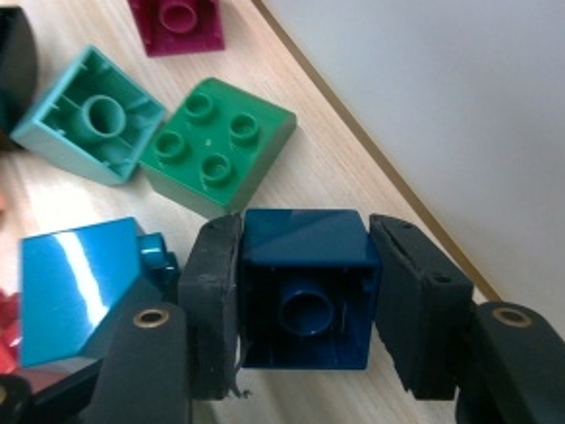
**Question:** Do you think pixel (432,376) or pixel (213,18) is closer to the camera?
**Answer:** Pixel (432,376).

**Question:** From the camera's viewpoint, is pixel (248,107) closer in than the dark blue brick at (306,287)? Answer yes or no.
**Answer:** No.

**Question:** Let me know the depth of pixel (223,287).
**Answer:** 7.3 cm.

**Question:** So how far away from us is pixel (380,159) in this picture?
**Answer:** 15.0 cm.

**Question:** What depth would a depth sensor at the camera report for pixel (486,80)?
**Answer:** 15.8 cm.

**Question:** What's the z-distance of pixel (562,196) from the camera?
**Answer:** 13.2 cm.

